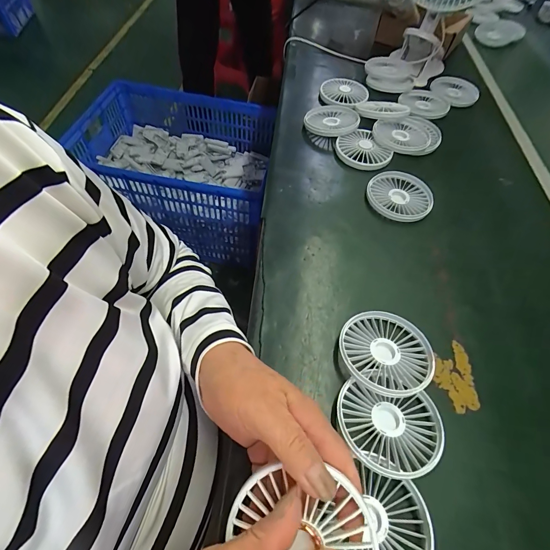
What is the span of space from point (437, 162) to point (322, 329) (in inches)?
14.58

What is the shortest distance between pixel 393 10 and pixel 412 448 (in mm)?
777

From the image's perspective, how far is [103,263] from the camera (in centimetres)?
21.4

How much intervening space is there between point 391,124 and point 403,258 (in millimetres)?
253

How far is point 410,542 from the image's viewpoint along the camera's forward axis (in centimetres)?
22.7

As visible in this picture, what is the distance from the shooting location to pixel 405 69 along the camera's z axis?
0.616 m

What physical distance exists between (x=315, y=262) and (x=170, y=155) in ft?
3.158

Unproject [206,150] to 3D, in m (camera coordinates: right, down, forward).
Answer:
(-0.256, -0.463, 1.153)

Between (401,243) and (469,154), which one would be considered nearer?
(401,243)

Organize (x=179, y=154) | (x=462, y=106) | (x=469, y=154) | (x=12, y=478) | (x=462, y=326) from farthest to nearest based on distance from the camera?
1. (x=179, y=154)
2. (x=462, y=106)
3. (x=469, y=154)
4. (x=462, y=326)
5. (x=12, y=478)

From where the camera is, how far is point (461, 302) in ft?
1.183

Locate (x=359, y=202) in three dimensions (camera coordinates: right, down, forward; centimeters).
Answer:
(11.9, -10.2, 43.7)

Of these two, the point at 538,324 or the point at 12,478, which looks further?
the point at 538,324

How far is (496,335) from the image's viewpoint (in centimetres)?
33.9

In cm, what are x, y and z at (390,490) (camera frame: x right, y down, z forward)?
(9.2, 17.2, 24.9)

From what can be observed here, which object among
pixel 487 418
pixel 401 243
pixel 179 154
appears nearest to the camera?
pixel 487 418

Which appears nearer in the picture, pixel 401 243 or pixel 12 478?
pixel 12 478

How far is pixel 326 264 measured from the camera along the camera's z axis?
374mm

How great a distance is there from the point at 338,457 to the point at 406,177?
0.393 metres

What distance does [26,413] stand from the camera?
163mm

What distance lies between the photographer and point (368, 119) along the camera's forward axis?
0.506 metres

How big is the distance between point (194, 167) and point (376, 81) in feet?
2.335

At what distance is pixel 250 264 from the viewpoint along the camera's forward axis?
112.6cm
